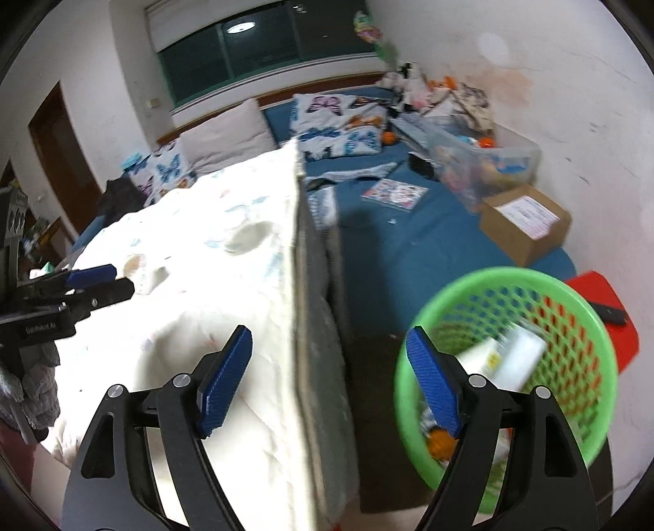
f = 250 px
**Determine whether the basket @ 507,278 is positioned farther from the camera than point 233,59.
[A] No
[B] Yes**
[A] No

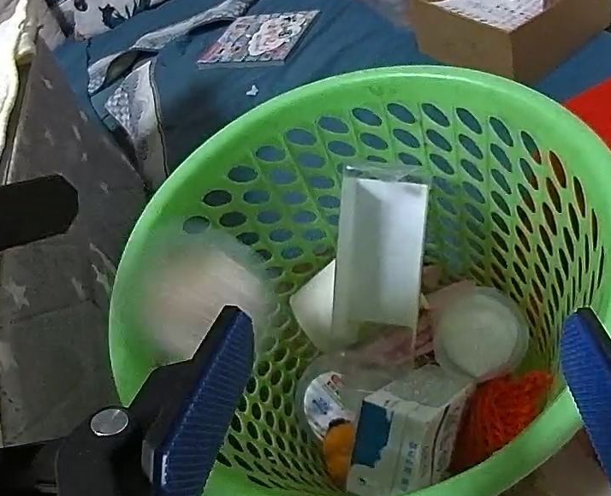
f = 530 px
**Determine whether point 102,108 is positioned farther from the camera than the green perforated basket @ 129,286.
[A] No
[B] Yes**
[B] Yes

